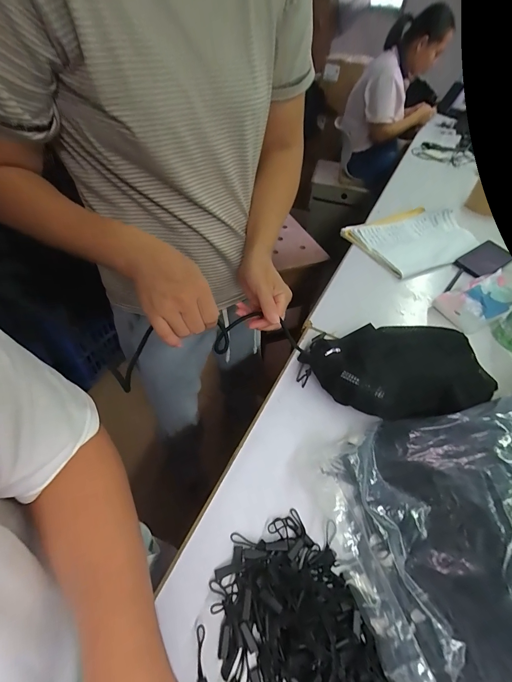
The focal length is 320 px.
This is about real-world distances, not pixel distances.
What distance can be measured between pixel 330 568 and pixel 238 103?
0.552 m

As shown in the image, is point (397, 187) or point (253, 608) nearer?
point (253, 608)

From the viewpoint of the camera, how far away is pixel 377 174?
1753 mm

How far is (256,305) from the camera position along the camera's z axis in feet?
1.637

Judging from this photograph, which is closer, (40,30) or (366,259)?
(40,30)

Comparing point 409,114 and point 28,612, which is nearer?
point 28,612

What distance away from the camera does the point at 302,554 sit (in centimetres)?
34.0

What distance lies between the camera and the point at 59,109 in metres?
0.338

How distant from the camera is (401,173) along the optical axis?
3.710ft

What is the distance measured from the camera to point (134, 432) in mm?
1191

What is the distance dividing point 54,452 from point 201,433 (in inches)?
39.04

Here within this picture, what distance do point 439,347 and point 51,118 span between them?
1.766 ft

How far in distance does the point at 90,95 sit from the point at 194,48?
0.388ft

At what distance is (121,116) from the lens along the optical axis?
12.82 inches

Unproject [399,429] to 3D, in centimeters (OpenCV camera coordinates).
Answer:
(18.5, 11.4, 41.0)

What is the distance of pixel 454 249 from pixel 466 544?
68.1cm

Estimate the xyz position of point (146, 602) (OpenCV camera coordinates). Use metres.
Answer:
(-0.081, 0.192, 0.233)

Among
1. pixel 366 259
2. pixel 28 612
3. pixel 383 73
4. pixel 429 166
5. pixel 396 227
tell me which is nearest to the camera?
pixel 28 612

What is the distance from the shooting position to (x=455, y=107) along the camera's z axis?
1707mm

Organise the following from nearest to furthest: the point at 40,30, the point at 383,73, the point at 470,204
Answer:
the point at 40,30, the point at 470,204, the point at 383,73

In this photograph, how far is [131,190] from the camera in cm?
41.0

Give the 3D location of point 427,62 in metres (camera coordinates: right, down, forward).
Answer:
(0.773, -1.260, 1.432)

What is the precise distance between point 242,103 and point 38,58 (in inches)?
8.72
